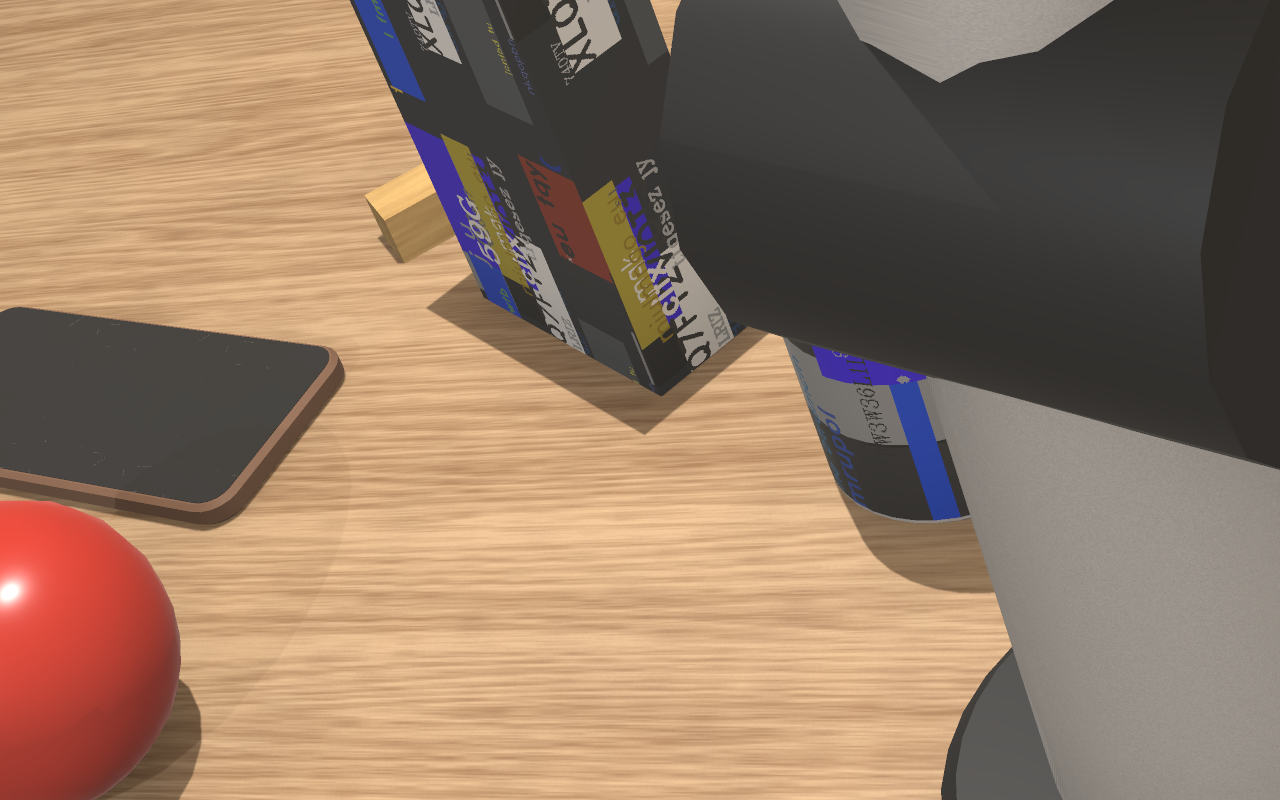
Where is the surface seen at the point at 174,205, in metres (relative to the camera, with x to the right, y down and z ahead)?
(-0.155, -0.065, 0.854)

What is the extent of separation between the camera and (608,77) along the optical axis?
64.7 cm

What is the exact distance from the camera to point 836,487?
65.1 cm

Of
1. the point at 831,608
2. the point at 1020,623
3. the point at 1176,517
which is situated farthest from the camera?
the point at 831,608

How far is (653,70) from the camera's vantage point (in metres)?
0.655

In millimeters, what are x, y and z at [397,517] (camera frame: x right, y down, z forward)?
(-66, 32, 696)

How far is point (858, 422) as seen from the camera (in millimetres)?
609

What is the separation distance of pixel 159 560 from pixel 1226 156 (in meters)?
0.432

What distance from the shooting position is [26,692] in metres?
0.601

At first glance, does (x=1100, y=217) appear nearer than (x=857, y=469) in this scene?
Yes

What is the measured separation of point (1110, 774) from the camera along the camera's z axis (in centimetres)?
47.0

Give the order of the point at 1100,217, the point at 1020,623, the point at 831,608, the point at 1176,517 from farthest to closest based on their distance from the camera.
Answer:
the point at 831,608 → the point at 1020,623 → the point at 1176,517 → the point at 1100,217

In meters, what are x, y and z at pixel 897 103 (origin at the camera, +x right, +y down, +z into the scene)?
(0.038, -0.044, 0.379)

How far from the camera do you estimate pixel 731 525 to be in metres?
0.652

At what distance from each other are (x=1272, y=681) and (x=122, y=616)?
11.46 inches

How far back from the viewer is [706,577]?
64.1 cm

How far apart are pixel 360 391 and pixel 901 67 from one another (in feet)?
1.273

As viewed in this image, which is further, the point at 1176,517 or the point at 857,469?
the point at 857,469

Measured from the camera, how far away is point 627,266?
674 millimetres

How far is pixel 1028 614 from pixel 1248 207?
0.391 ft

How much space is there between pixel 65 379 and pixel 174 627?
165 mm

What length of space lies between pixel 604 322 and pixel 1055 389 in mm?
318
